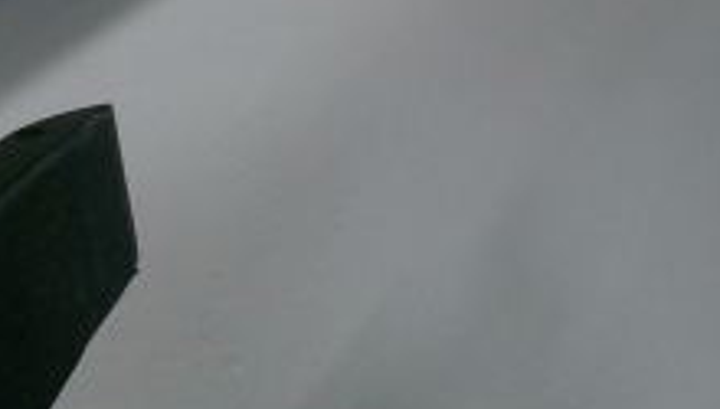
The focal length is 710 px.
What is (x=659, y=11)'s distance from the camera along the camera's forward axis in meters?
0.213

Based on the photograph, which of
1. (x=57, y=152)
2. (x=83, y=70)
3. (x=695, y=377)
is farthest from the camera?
(x=83, y=70)

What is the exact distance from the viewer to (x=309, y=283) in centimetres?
16.4

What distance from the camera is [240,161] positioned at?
18.5 centimetres

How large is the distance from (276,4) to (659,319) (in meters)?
0.143

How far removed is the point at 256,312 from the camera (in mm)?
160

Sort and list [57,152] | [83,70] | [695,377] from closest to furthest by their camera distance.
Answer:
[57,152] < [695,377] < [83,70]

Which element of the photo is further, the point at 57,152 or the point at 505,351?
the point at 505,351

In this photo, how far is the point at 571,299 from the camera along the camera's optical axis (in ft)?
0.522

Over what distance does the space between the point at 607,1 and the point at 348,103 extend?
9.1 cm

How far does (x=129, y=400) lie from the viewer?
150mm

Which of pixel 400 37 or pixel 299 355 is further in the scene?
pixel 400 37

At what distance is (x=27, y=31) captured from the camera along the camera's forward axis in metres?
0.217

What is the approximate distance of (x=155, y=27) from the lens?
0.709 ft

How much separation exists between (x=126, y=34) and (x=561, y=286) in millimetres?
146

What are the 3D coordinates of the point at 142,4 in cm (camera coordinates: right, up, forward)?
(-6.8, 6.3, 22.2)

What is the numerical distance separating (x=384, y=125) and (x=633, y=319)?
0.079 m

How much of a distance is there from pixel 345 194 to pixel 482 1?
8.5 cm

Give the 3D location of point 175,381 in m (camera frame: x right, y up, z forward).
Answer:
(-0.038, -0.036, 0.152)

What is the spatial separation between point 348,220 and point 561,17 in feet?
0.321

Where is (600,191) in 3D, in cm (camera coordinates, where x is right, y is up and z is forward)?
(6.0, 0.3, 17.5)

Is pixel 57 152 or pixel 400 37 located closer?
pixel 57 152

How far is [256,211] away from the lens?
0.578 feet
